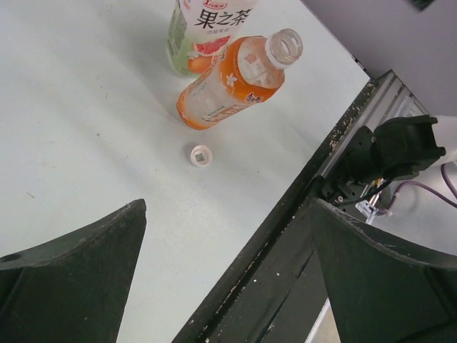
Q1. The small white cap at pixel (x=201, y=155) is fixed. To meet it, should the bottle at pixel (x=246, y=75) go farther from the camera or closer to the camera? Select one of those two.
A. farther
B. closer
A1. A

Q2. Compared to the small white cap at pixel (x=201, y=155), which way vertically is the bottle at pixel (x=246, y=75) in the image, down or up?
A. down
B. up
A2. B

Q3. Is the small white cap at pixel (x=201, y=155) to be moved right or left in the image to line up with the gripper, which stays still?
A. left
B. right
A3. B

